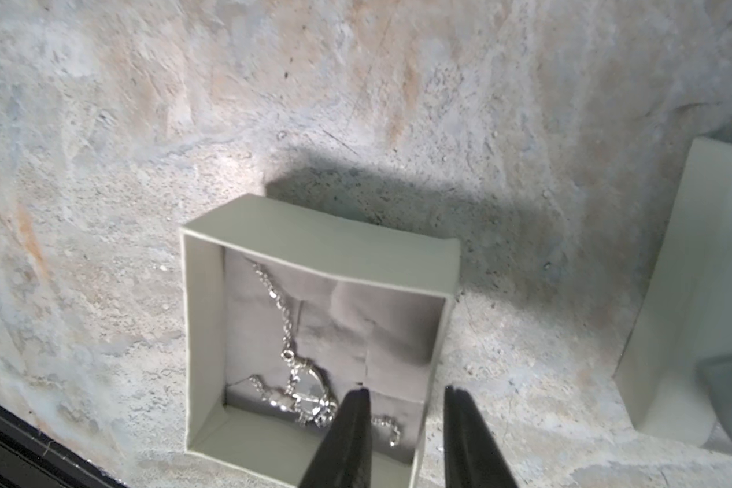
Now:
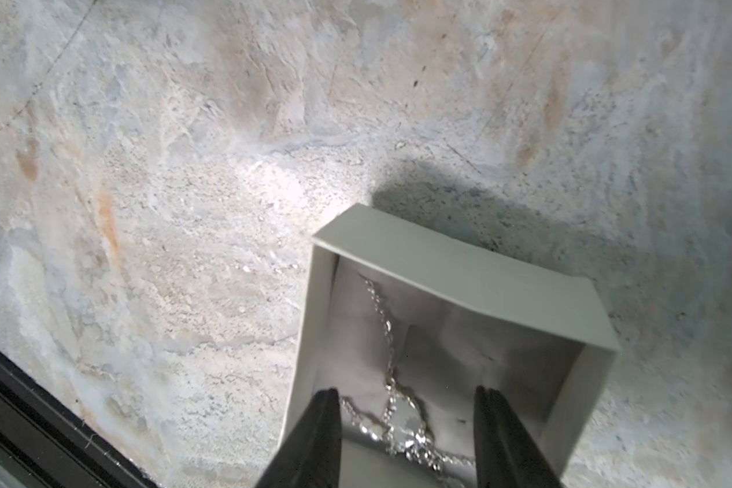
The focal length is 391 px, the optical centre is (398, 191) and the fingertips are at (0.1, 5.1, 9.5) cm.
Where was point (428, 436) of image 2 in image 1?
[332, 401]
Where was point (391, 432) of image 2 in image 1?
[298, 402]
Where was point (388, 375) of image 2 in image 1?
[286, 349]
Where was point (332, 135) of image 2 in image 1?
[220, 132]
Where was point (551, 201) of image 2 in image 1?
[422, 173]
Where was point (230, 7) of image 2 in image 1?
[108, 19]
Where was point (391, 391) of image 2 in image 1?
[291, 363]
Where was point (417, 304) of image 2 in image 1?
[303, 280]
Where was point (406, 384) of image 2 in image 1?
[305, 356]
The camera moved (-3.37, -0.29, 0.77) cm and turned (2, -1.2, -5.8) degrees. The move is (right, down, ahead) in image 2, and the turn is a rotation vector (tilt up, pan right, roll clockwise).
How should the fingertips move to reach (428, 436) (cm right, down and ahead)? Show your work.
Same point in image 1: (332, 401)
Lens distortion: small
With the camera's turn undone = (332, 401) rotated by (-2, 1.2, 5.8) degrees = (317, 411)
Parallax in x = 317 - 428 = -111 px
Pixels from centre = 317 - 398 = -81 px
Depth = (focal length * move right - pixels from centre * move ahead) / parallax = (391 * (-3.37) - (-81) * 0.77) / (-111) = (-1317.67 - (-62.37)) / (-111) = -1255.3 / (-111) = 11.3 cm
Right of the camera ~ 0.9 cm
Down from the camera ~ 6.6 cm
Offset = (right, down, depth) - fingertips = (0.9, 6.6, 11.3) - (0.1, 5.1, 9.5) = (0.8, 1.5, 1.8) cm
Between the fingers? no
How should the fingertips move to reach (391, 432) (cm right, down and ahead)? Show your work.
Same point in image 1: (298, 402)
Lens distortion: small
With the camera's turn undone = (298, 402) rotated by (-2, 1.2, 5.8) degrees = (283, 408)
Parallax in x = 283 - 391 = -108 px
Pixels from centre = 283 - 398 = -115 px
Depth = (focal length * move right - pixels from centre * move ahead) / parallax = (391 * (-3.37) - (-115) * 0.77) / (-108) = (-1317.67 - (-88.55)) / (-108) = -1229.12 / (-108) = 11.4 cm
Right of the camera ~ -0.2 cm
Down from the camera ~ 6.6 cm
Offset = (right, down, depth) - fingertips = (-0.2, 6.6, 11.4) - (0.1, 5.1, 9.5) = (-0.3, 1.5, 1.9) cm
Between the fingers? no
